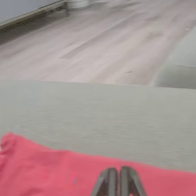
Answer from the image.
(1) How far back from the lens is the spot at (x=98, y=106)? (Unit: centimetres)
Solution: around 38.5 centimetres
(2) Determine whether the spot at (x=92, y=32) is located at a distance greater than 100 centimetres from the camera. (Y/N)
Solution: Y
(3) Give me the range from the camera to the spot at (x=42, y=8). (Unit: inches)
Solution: around 117.5 inches
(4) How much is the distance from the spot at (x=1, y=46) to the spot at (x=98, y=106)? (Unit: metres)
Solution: around 2.319 metres
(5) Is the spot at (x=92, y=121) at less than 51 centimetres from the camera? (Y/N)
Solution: Y
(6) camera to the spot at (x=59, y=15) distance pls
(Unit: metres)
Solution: around 3.408 metres
